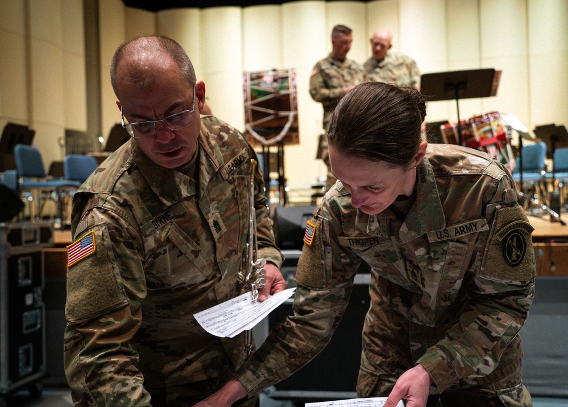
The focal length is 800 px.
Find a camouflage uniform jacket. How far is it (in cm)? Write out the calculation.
Location: (417, 274)
Edges: (237, 372), (526, 220)
Size in pixels = √((526 − 237)² + (372 − 220)²) = 327 px
Actual size ≈ 73.3 cm
Depth = focal length × actual size ÷ size in pixels = 800 × 73.3 ÷ 327 = 179.3 cm
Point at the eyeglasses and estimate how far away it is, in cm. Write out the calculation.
Location: (153, 124)
Edges: (126, 130), (192, 115)
Size in pixels = √((192 − 126)² + (130 − 115)²) = 68 px
Actual size ≈ 15.1 cm
Depth = focal length × actual size ÷ size in pixels = 800 × 15.1 ÷ 68 = 177.6 cm
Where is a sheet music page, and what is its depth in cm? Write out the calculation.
Location: (239, 313)
Edges: (199, 324), (293, 293)
Size in pixels = √((293 − 199)² + (324 − 293)²) = 99 px
Actual size ≈ 22.7 cm
Depth = focal length × actual size ÷ size in pixels = 800 × 22.7 ÷ 99 = 183.4 cm
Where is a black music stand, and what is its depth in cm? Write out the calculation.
Location: (460, 86)
Edges: (420, 91), (498, 82)
Size in pixels = √((498 − 420)² + (91 − 82)²) = 79 px
Actual size ≈ 40.7 cm
Depth = focal length × actual size ÷ size in pixels = 800 × 40.7 ÷ 79 = 412.2 cm
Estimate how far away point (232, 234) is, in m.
2.062
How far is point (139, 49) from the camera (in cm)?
177.6
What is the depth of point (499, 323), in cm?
173.3
